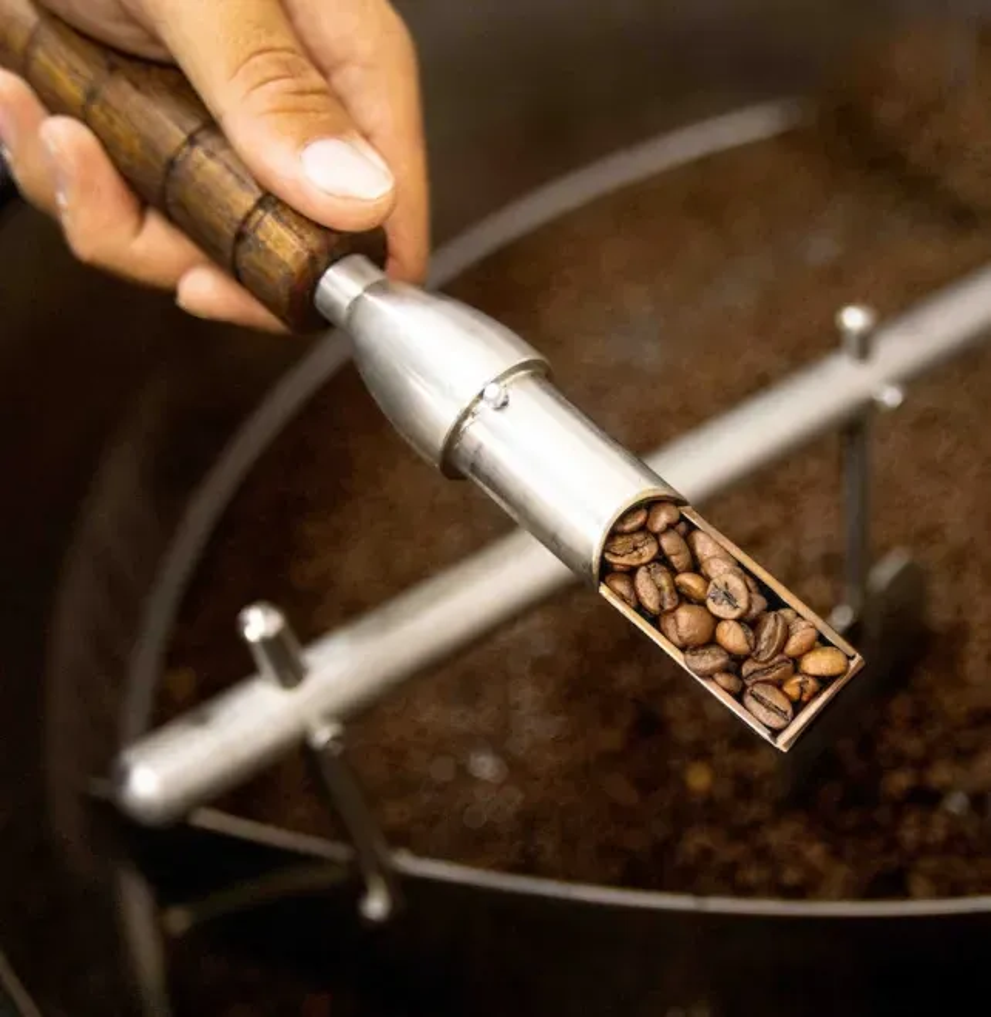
Check whether the width of the pile of coffee beans at (717, 613) is under 0.06 metres. (Y/N)
Y
Tell me the actual length of the pile of coffee beans at (717, 613). (Unit: meters) Number only.
0.064
